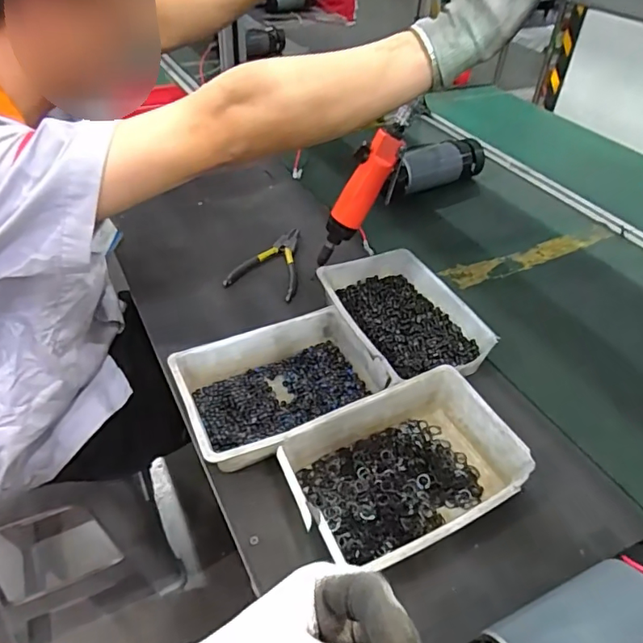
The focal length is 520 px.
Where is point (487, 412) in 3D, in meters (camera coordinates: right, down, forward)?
(0.163, 0.089, 0.506)

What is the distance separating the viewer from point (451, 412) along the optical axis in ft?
1.779

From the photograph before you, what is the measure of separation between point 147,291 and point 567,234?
2.231ft

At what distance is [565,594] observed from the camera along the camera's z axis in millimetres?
381

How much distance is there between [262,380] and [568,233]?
609 mm

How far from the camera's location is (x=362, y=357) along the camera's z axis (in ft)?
1.920

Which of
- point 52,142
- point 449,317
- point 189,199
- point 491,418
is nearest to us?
point 52,142

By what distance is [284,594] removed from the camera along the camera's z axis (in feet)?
0.873

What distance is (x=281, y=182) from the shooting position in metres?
0.942

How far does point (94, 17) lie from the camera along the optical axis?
578 mm

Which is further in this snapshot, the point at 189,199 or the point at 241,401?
the point at 189,199

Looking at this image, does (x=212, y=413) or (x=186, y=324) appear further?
(x=186, y=324)

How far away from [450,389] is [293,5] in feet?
6.483

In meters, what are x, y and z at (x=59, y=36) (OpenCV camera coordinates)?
(-0.288, -0.313, 0.567)

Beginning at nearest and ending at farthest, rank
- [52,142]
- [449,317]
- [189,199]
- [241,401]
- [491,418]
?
[52,142]
[491,418]
[241,401]
[449,317]
[189,199]

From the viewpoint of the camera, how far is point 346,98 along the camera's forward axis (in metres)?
0.457

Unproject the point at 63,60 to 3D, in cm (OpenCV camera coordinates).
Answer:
(-29.5, -29.8, 59.0)

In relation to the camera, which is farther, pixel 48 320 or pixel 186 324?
pixel 186 324

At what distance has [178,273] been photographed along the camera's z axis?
706 mm

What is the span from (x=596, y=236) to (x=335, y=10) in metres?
2.023

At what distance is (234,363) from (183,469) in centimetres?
86.3

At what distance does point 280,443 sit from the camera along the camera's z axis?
46.8 centimetres

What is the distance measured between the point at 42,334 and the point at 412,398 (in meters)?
0.427
